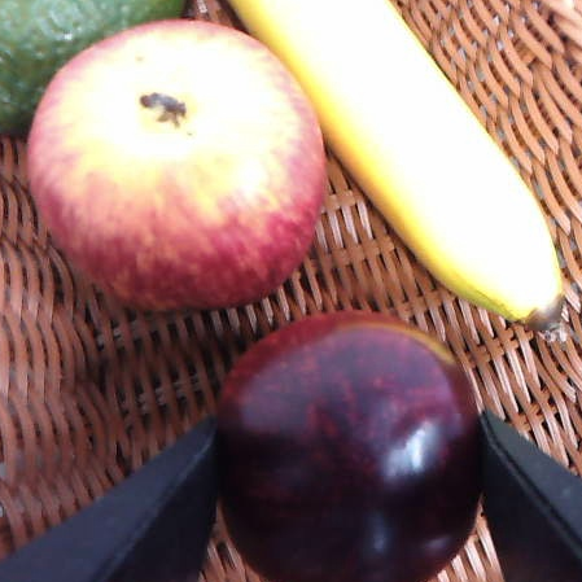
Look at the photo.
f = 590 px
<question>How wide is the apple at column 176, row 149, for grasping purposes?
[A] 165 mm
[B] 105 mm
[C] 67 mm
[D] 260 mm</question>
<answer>C</answer>
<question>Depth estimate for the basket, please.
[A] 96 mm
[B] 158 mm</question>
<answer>B</answer>
